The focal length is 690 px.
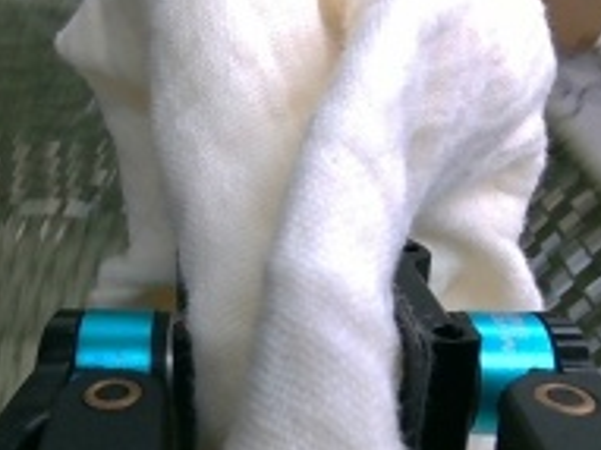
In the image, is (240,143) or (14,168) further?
(14,168)

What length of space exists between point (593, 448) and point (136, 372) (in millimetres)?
47

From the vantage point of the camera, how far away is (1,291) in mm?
293

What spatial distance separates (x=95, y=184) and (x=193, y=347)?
0.854 ft

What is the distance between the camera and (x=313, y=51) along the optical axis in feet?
0.327

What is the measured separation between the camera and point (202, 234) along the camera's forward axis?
0.089 meters

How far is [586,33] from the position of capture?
2.504 metres

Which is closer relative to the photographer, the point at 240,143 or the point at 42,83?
the point at 240,143

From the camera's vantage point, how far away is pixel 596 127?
2134mm

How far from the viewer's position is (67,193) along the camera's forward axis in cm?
32.8

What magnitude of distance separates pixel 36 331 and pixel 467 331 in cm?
24.1

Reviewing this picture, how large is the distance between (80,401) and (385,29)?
6.3cm

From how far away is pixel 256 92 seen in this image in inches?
3.73

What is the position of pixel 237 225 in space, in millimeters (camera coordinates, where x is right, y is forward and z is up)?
(-8, 89, 0)

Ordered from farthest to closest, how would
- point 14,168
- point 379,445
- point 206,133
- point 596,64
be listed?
point 596,64
point 14,168
point 206,133
point 379,445

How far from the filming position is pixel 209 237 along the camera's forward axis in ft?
0.290

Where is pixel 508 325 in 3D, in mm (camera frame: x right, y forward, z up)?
(25, 87, -13)
